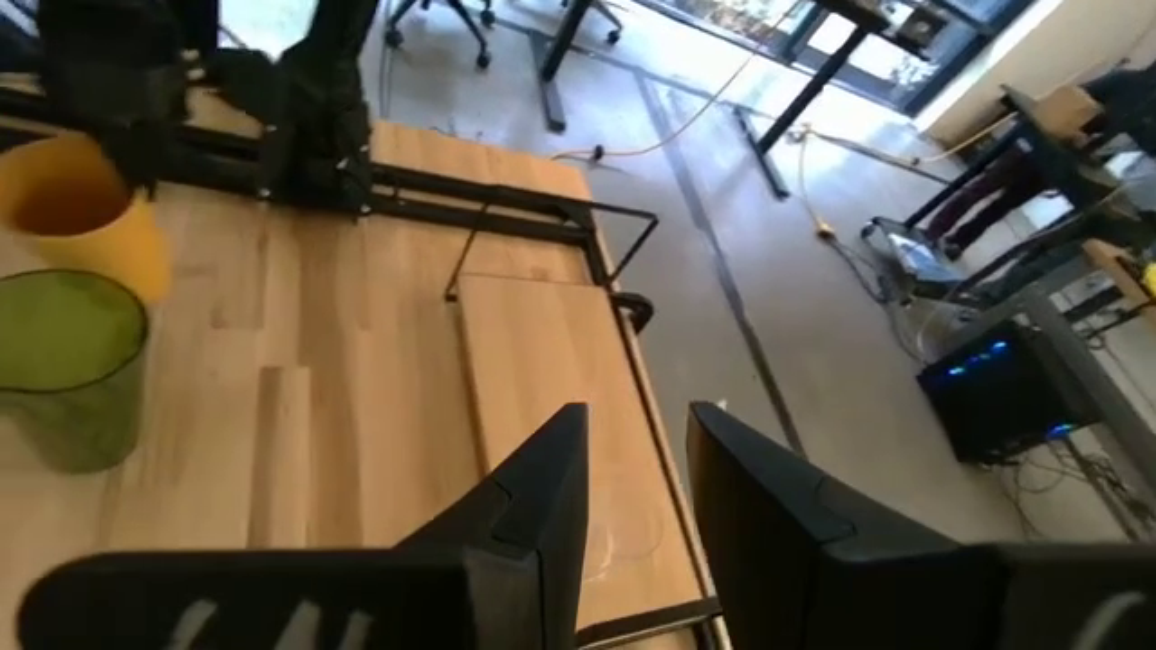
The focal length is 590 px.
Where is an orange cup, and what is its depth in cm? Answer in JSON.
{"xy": [74, 213], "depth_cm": 39.8}
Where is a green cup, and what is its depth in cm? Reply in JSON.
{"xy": [74, 318], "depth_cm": 39.2}
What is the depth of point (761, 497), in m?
0.07
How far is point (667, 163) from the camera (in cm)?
298.4
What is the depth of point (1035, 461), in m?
2.90
